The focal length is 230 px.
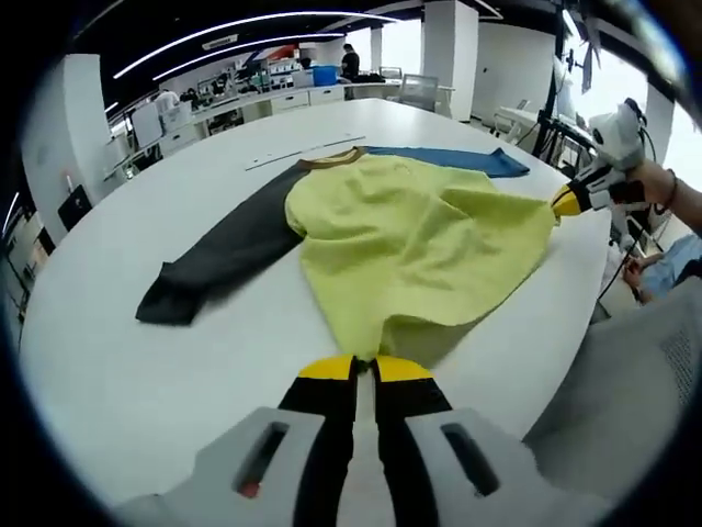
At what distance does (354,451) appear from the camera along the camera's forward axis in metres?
0.117

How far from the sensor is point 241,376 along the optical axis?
152mm

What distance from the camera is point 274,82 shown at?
398.4 cm

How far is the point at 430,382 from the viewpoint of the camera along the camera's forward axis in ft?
0.273

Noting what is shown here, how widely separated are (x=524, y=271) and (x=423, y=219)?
0.132m

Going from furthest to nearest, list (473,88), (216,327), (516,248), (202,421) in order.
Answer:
(473,88) > (516,248) > (216,327) > (202,421)

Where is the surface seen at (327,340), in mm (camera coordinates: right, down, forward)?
(-27, 66, 178)

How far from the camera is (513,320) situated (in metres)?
0.180

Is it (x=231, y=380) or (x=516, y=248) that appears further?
(x=516, y=248)

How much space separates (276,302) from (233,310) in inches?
1.84

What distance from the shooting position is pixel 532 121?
4.227 feet

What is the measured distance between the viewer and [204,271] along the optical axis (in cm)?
20.8

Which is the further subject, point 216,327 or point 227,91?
point 227,91

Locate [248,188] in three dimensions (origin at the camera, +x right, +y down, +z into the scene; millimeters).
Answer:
(-197, -124, 358)

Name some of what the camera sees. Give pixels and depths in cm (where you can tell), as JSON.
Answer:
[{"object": "thin pale strip", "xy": [302, 154], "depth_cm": 45.0}, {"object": "blue sleeve", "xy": [461, 159], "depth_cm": 42.2}, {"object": "white round table", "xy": [143, 373]}, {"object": "dark grey sleeve", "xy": [225, 258], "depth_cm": 22.9}]

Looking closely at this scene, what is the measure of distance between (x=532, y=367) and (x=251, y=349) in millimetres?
244

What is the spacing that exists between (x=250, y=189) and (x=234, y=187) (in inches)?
1.82

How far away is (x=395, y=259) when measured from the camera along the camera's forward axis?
218 mm
